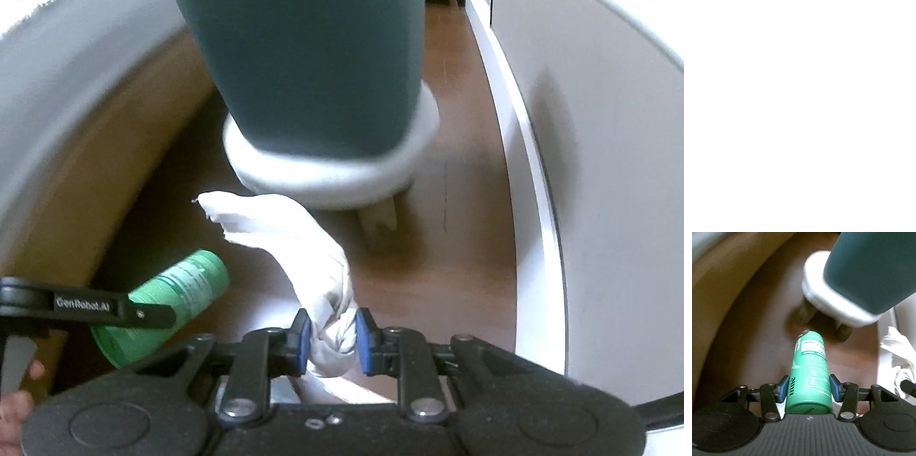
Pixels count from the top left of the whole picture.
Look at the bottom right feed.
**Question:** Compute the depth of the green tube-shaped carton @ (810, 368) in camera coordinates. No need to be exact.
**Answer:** ~12 cm.

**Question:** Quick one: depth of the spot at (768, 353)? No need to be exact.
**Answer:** ~34 cm.

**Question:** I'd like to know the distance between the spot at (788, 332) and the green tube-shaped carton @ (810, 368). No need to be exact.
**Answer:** ~27 cm.

